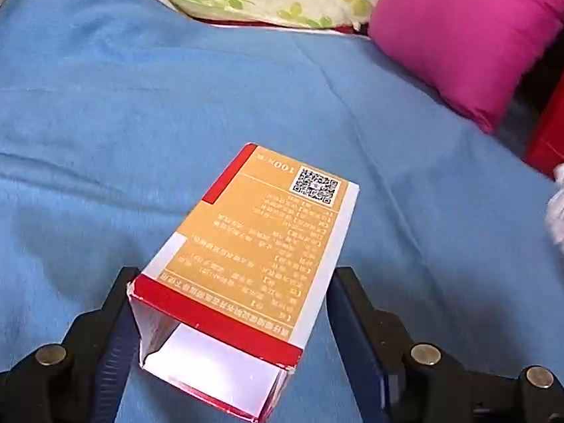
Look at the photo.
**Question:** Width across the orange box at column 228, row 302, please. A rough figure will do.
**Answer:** 5 cm

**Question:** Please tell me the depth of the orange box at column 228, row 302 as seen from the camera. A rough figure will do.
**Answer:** 10 cm

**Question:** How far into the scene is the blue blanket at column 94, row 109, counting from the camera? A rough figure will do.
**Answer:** 43 cm

